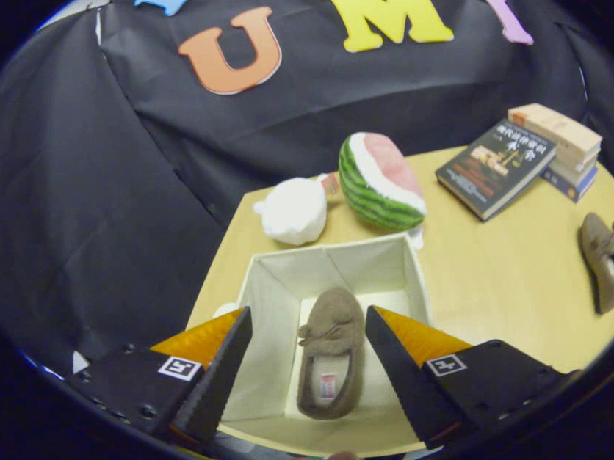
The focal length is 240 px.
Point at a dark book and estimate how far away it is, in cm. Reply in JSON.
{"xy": [492, 170], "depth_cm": 38.2}
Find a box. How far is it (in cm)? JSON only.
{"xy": [371, 267], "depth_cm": 28.5}
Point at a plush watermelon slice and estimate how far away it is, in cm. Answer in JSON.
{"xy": [381, 186], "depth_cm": 38.9}
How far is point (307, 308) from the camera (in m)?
0.362
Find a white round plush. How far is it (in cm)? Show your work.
Location: (293, 208)
Endpoints: (262, 225), (326, 200)
Size in the image = sqrt((326 - 262)**2 + (225 - 200)**2) = 69 px
True size ~ 14.3 cm
Depth = focal length * true size / size in the image = 240 * 14.3 / 69 = 49.7 cm
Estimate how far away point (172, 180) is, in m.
0.805
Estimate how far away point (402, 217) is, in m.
0.385
